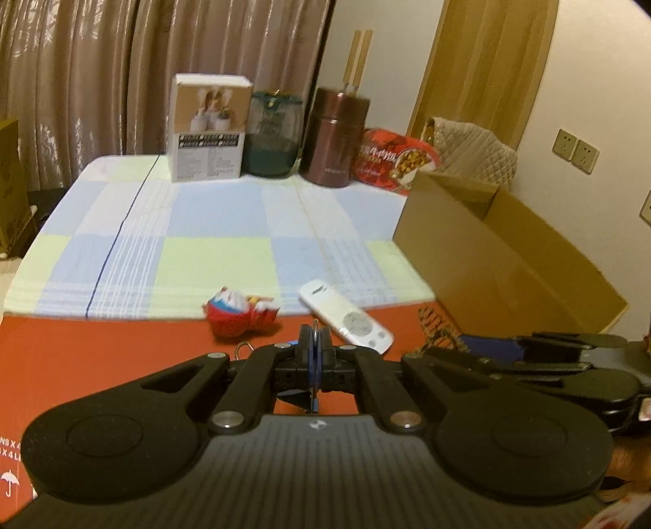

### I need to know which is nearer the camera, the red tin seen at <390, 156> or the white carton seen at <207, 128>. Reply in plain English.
Of the red tin seen at <390, 156> and the white carton seen at <207, 128>, the one in front from the camera's view is the white carton.

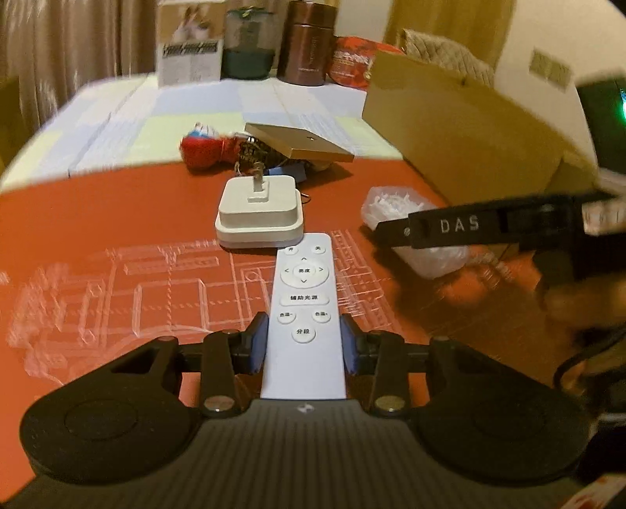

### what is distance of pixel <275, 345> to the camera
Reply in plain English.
The distance between the lens and pixel <275, 345> is 5in.

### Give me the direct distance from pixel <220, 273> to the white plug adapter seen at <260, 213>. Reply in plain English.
Straight-line distance, pixel <220, 273> to the white plug adapter seen at <260, 213>: 2in.

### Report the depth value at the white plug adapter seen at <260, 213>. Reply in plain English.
In camera coordinates, the white plug adapter seen at <260, 213> has a depth of 7in.

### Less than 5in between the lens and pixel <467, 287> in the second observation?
no

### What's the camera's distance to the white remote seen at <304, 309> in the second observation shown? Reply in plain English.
The depth of the white remote seen at <304, 309> in the second observation shown is 6in.

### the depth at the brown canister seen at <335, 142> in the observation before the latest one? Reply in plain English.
Relative to the camera, the brown canister seen at <335, 142> in the observation before the latest one sits at a depth of 22in.

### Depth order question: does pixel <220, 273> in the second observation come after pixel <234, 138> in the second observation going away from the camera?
no

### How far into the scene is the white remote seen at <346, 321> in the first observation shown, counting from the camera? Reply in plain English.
The camera's distance to the white remote seen at <346, 321> in the first observation shown comes out to 12in.

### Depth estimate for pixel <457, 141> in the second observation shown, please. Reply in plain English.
From where the picture was taken, pixel <457, 141> in the second observation shown is about 11in away.

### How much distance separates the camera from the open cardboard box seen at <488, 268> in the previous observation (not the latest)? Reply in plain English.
The estimated depth of the open cardboard box seen at <488, 268> in the previous observation (not the latest) from the camera is 12in.

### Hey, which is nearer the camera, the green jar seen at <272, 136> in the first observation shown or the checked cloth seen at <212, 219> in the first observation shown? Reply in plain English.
Checking the green jar seen at <272, 136> in the first observation shown against the checked cloth seen at <212, 219> in the first observation shown, the one with less depth is the checked cloth.

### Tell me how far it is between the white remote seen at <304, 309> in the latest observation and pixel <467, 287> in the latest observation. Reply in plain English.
In the real scene, the white remote seen at <304, 309> in the latest observation and pixel <467, 287> in the latest observation are separated by 6in, point to point.

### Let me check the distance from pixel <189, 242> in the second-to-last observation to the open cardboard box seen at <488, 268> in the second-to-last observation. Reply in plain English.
As the crow flies, pixel <189, 242> in the second-to-last observation to the open cardboard box seen at <488, 268> in the second-to-last observation is 15in.

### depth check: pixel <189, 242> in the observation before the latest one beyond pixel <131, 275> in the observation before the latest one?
yes

